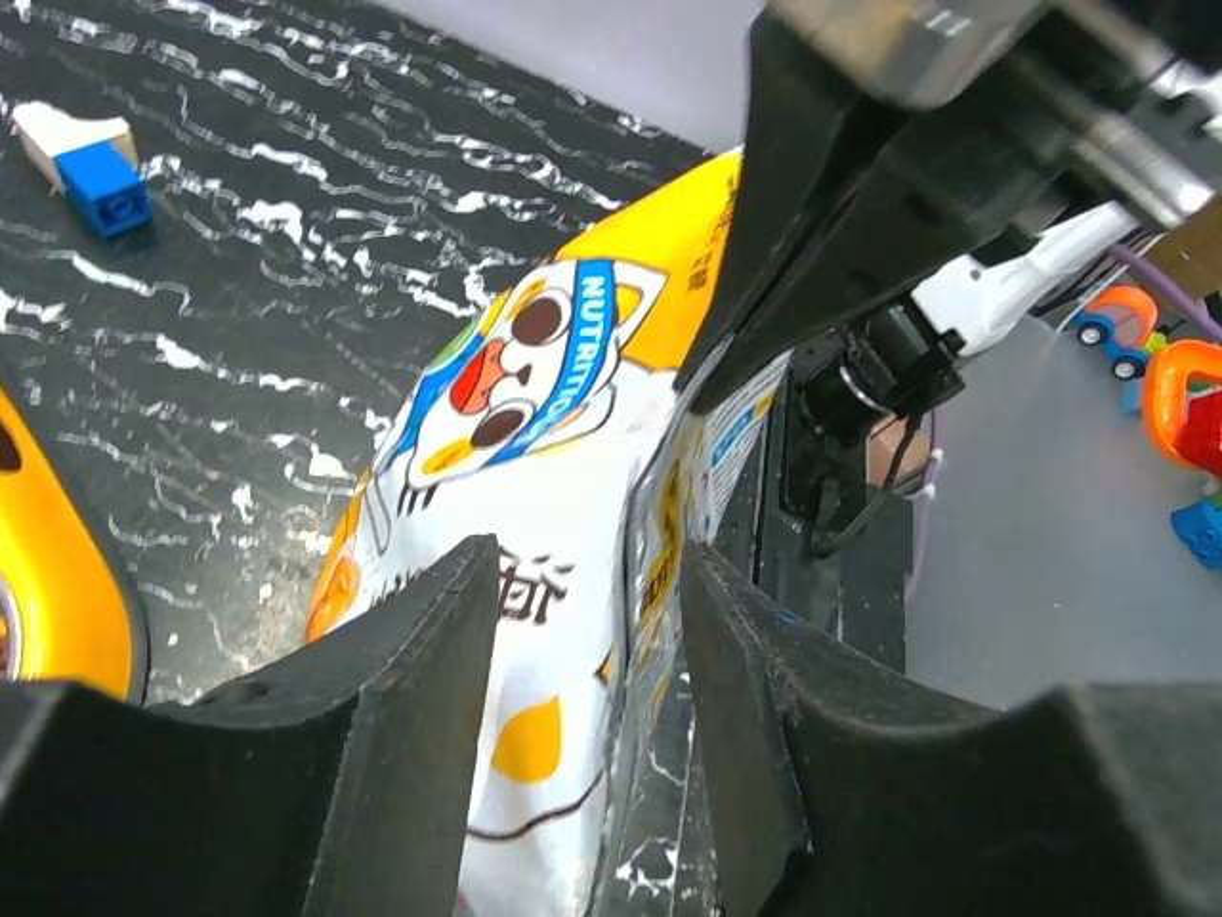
the blue brick at (104, 186) - width:
1.8 inches
depth to the blue brick at (104, 186):
17.1 inches
